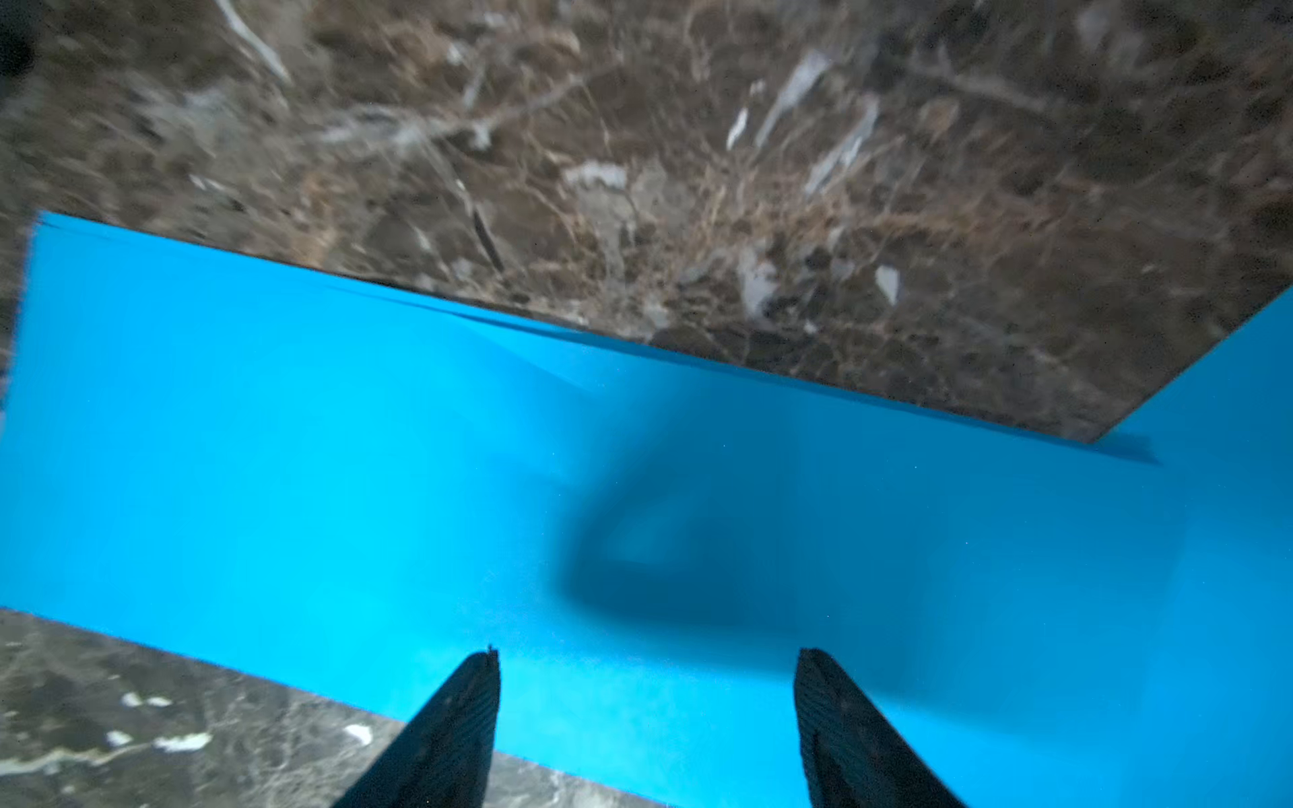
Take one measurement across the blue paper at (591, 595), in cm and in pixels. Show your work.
Real size ≈ 10.7 cm
Opposite edges: (558, 768), (640, 347)
Size in the image = √((640 − 558)² + (768 − 347)²) = 429 px
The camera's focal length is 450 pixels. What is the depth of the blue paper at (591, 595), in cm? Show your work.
Depth = focal length × real size / size in the image = 450 × 10.7 / 429 = 11.2 cm
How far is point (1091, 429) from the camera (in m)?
0.107
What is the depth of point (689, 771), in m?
0.118
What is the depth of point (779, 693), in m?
0.115
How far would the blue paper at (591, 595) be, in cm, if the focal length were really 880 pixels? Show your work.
Depth = focal length × real size / size in the image = 880 × 10.7 / 429 = 21.9 cm
